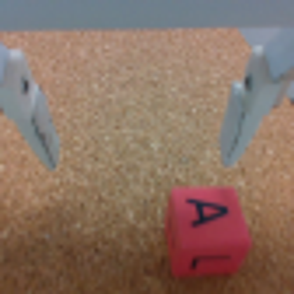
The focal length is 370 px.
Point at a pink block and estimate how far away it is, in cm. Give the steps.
Location: (208, 232)
Edges: (208, 190), (208, 271)
Size in pixels = 271 - 190 = 81 px
Real size ~ 4.2 cm
Distance from the camera = focal length * real size / size in pixels = 370 * 4.2 / 81 = 19.2 cm
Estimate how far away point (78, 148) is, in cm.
25.7
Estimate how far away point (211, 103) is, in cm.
30.7
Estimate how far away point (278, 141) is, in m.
0.283
